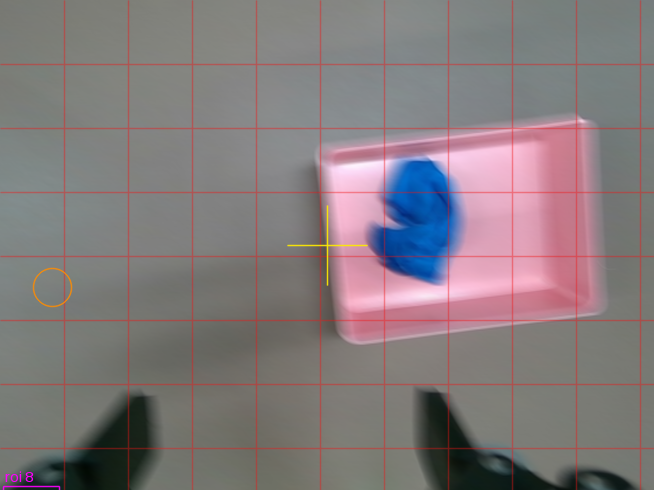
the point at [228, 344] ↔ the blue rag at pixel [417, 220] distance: 0.322 meters
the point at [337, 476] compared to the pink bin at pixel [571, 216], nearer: the pink bin at pixel [571, 216]
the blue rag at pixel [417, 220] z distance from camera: 0.618 meters
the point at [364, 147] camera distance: 0.544 meters
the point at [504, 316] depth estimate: 0.586 meters
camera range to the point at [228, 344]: 0.659 meters
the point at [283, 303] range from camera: 0.652 meters
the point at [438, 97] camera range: 0.615 meters
